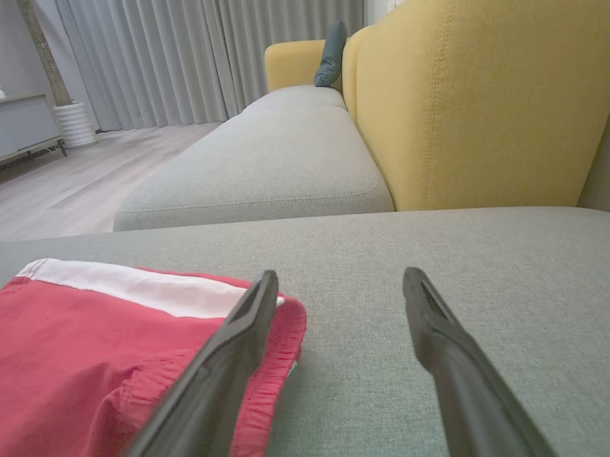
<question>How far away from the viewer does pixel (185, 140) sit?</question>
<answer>It's roughly 2.926 metres from the lens.</answer>
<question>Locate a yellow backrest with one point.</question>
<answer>(482, 94)</answer>
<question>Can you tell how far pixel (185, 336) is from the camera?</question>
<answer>Around 0.200 metres.</answer>
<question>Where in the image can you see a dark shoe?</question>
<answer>I don't see a dark shoe.</answer>
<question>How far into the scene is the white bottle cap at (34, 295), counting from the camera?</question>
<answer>I'd need a view that shows the white bottle cap, and this one doesn't.</answer>
